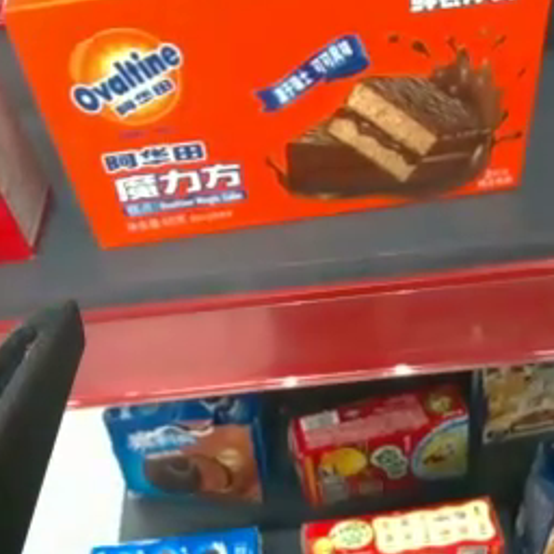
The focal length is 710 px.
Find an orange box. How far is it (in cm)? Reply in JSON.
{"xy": [260, 96], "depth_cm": 21.0}
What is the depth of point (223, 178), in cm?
22.8
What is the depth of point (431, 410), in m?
0.503
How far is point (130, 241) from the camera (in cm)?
24.1
